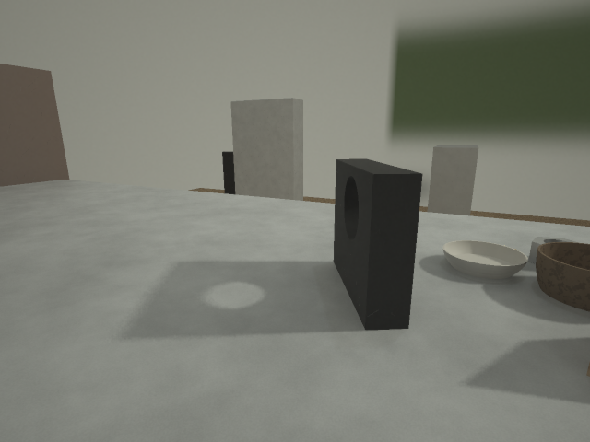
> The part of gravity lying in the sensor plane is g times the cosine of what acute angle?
~14°
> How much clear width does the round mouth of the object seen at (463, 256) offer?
~6.5 centimetres
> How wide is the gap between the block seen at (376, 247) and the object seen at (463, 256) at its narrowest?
~7.1 centimetres
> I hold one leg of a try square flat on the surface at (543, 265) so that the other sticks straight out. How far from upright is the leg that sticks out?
~86°
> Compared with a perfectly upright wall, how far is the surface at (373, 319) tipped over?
~0°
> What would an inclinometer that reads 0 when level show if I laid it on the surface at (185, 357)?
~0°
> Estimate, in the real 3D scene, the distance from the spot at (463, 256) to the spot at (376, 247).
~17.5 centimetres
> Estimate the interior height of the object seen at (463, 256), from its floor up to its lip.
~1.2 centimetres
